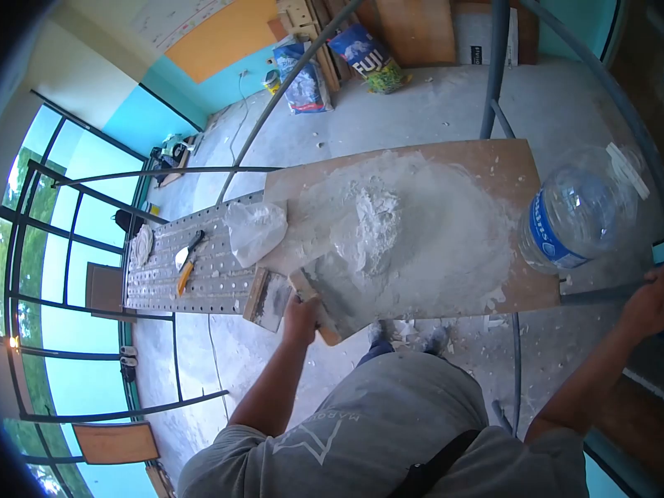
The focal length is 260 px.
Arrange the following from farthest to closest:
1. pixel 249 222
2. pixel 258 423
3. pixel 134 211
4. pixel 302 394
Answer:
pixel 302 394, pixel 134 211, pixel 249 222, pixel 258 423

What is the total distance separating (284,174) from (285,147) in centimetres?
131.3

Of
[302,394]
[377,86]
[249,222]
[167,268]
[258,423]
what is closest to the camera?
[258,423]

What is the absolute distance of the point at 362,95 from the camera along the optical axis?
1.75 metres

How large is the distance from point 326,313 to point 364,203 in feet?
0.88

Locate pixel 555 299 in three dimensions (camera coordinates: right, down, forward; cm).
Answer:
(48.8, 11.2, 38.9)

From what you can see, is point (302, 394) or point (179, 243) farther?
point (302, 394)

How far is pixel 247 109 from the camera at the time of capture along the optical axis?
2.19 meters

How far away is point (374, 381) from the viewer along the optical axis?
0.34 metres

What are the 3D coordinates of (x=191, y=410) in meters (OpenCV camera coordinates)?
(-1.340, 1.475, 1.733)

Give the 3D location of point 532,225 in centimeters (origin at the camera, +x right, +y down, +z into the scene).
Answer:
(35.0, -4.3, 34.4)

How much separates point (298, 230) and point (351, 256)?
170 mm

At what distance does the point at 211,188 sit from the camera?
2.11 m

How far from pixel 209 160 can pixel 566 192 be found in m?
2.68

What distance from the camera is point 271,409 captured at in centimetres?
38.7

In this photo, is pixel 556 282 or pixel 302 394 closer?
pixel 556 282

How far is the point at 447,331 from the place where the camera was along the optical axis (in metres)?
1.20

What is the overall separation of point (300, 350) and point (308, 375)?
1.16 metres

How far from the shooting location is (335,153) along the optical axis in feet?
5.71

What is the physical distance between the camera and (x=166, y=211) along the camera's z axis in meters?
2.31

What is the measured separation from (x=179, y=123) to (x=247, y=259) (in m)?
2.53

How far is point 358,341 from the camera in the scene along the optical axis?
1.37 m
